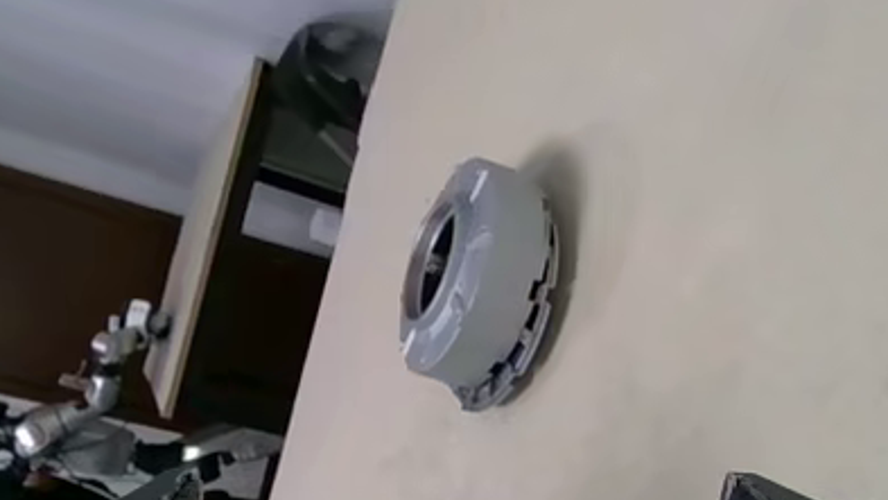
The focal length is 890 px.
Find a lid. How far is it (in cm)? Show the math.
Location: (477, 277)
Edge pixels: (458, 397), (504, 166)
Size in pixels = sqrt((504 - 458)**2 + (397 - 166)**2) = 236 px
Physical size ~ 9.5 cm
Depth = focal length * physical size / size in pixels = 890 * 9.5 / 236 = 35.8 cm
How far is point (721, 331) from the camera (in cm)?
24.3
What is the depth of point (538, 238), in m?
0.338
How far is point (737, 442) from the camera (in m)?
0.227
